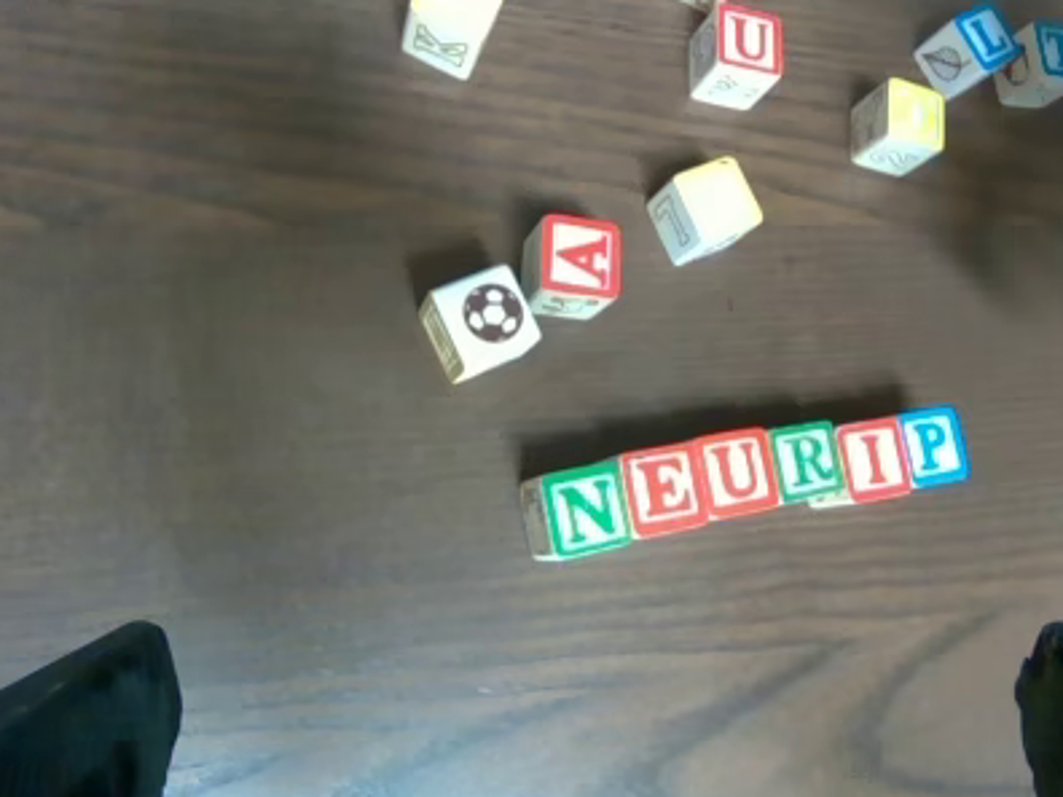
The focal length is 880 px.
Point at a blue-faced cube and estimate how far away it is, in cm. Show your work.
Position in the image: (1048, 71)
Endpoints: (1042, 22), (1042, 105)
Size in pixels = 105 - 22 = 83 px
Real size ≈ 4.1 cm
Distance from the camera = focal length * real size / size in pixels = 880 * 4.1 / 83 = 43.5 cm
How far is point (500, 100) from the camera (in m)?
0.356
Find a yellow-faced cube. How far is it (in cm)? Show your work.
Position in the image: (897, 114)
Endpoints: (897, 79), (897, 175)
Size in pixels = 175 - 79 = 96 px
Real size ≈ 4.4 cm
Distance from the camera = focal length * real size / size in pixels = 880 * 4.4 / 96 = 40.3 cm
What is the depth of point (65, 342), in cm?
28.5
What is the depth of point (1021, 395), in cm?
41.3
